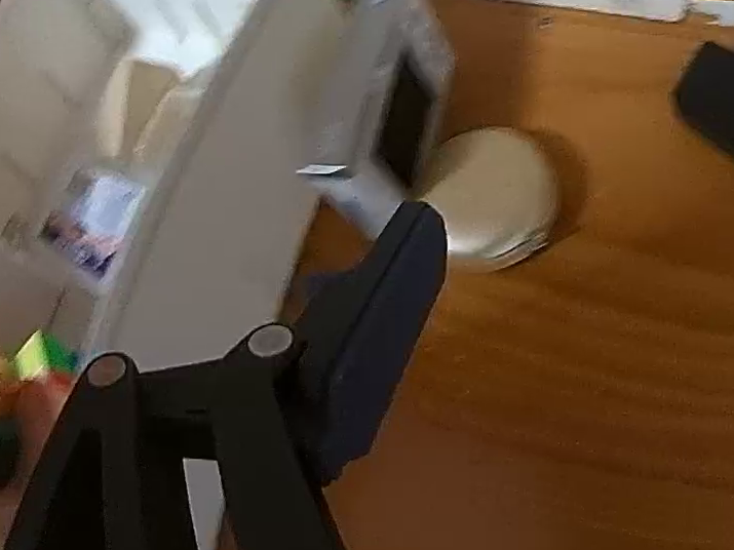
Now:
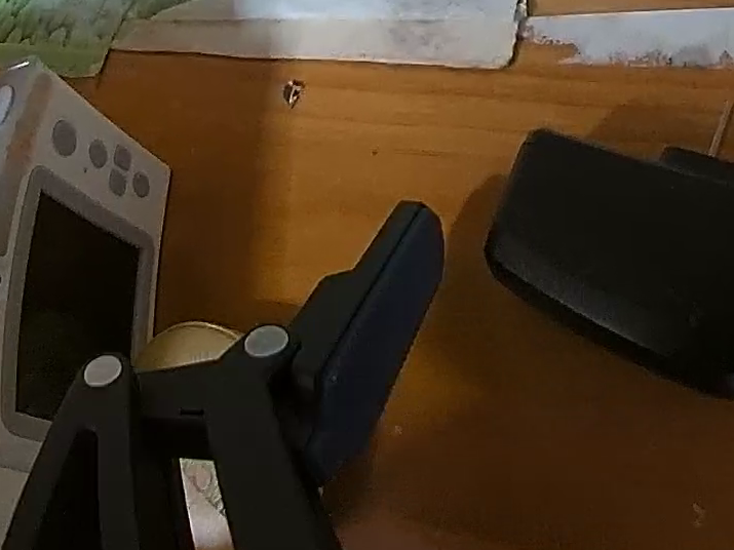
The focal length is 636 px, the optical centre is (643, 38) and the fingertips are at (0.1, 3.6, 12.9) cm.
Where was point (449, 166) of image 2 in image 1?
[644, 67]
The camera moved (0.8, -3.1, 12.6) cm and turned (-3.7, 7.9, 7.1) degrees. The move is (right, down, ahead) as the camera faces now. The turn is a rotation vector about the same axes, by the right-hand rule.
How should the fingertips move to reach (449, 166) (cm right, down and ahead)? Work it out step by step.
Match in image 1: (644, 67)
Lens distortion: small
With the camera's turn undone = (644, 67) rotated by (3.7, -7.9, -7.1) degrees = (557, 31)
Shift in y = 31 − 166 = -135 px
Pixels from centre = 31 − 38 = -7 px
Depth = (focal length × move down − pixels from centre × move ahead) / shift = (636 × (-3.1) − (-7) × 12.6) / (-135) = (-1971.6 − (-88.2)) / (-135) = -1883.4 / (-135) = 14.0 cm
Right of the camera ≈ -4.5 cm
Down from the camera ≈ 2.9 cm
Offset = (right, down, depth) − fingertips = (-4.5, 2.9, 14.0) − (0.1, 3.6, 12.9) = (-4.6, -0.7, 1.1) cm
Between the fingers? maybe
